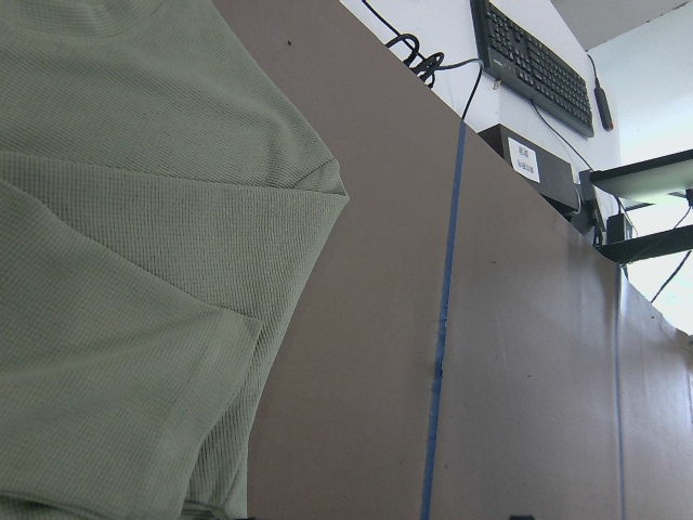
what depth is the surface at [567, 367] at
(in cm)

It's 60 centimeters away.

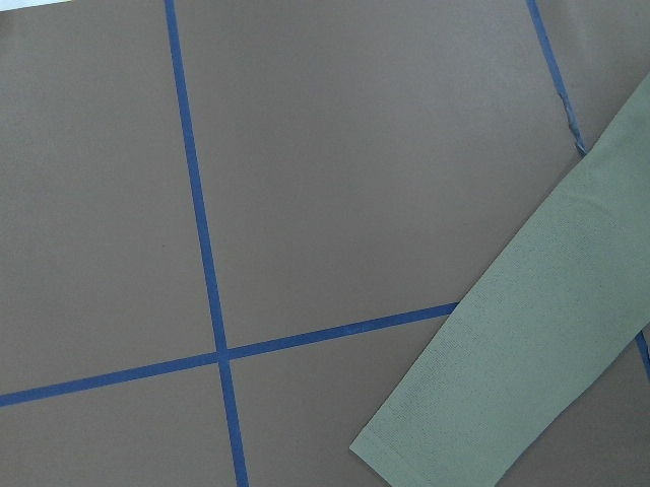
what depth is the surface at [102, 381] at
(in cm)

It's 43 centimeters away.

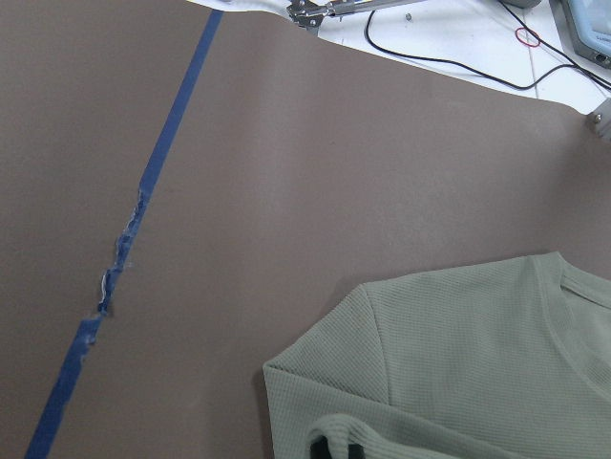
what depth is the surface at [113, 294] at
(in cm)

It's 26 centimeters away.

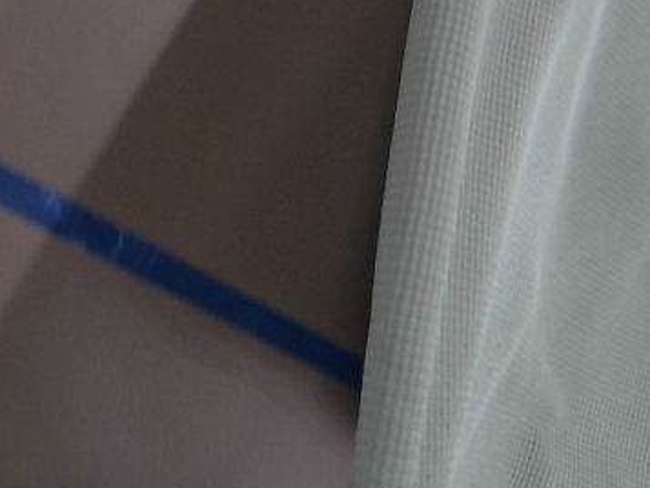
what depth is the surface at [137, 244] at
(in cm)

It's 23 centimeters away.

